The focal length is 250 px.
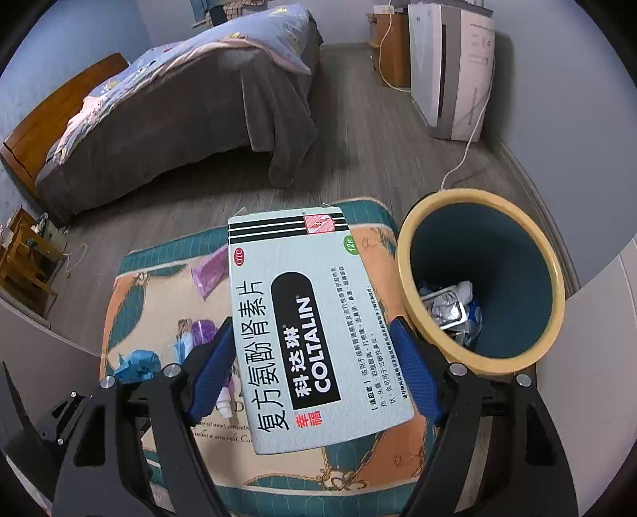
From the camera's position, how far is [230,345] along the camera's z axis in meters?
0.098

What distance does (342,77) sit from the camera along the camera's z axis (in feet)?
4.417

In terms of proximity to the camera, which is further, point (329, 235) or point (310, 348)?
point (329, 235)

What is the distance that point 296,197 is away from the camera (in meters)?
0.732

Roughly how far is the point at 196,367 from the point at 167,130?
87.5 cm

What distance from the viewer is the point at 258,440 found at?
0.076 meters

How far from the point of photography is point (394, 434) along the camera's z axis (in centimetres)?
19.2

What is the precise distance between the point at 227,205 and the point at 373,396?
0.797 metres

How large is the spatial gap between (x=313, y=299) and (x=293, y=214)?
0.056 metres

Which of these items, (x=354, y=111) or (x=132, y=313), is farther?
(x=354, y=111)

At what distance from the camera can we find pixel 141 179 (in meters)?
0.823

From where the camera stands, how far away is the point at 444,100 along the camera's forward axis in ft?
2.164

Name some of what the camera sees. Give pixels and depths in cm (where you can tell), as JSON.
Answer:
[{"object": "white cardboard medicine box", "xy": [306, 326], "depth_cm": 10.5}, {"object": "yellow-rimmed teal bin", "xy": [553, 278]}]

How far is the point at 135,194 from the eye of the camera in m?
0.986

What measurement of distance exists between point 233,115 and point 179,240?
0.439m

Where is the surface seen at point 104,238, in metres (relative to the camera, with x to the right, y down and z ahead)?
(-1.025, -0.106, 0.861)

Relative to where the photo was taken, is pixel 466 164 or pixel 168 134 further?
pixel 466 164

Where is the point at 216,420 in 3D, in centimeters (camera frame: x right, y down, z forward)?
(-12.0, 19.3, 23.3)
